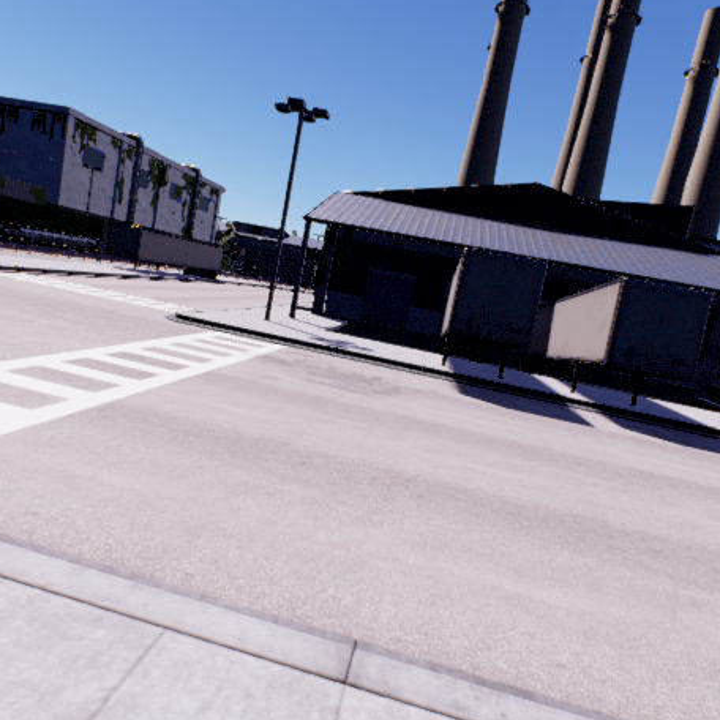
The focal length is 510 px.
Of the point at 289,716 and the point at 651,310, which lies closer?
the point at 289,716

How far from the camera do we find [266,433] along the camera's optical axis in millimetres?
8653

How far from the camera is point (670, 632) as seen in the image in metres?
5.14

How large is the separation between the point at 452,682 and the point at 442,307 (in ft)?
96.0

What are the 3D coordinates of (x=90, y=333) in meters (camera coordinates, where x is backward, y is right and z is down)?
(-14.10, -7.58, -0.75)

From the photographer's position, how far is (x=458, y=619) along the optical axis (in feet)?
15.3

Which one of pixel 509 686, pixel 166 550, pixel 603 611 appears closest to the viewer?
pixel 509 686

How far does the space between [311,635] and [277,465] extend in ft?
12.6

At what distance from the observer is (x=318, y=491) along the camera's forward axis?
266 inches

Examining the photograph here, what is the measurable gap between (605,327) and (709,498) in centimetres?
763

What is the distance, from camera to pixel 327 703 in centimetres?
313

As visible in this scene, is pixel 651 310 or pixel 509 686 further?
pixel 651 310

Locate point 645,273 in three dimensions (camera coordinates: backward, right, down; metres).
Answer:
(-24.66, 13.86, -4.23)

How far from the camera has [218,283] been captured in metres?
53.5

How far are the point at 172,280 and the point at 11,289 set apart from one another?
24211mm

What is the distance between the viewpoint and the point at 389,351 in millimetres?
21296

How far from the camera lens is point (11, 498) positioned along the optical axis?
16.9 ft

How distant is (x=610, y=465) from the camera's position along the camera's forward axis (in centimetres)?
1106

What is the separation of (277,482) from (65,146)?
6460 centimetres

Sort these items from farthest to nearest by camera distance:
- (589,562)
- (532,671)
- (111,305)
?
1. (111,305)
2. (589,562)
3. (532,671)

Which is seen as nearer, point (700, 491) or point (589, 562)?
point (589, 562)

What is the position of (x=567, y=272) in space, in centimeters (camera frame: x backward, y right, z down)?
(-3053, 1253, -534)

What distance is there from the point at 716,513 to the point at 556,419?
19.7ft
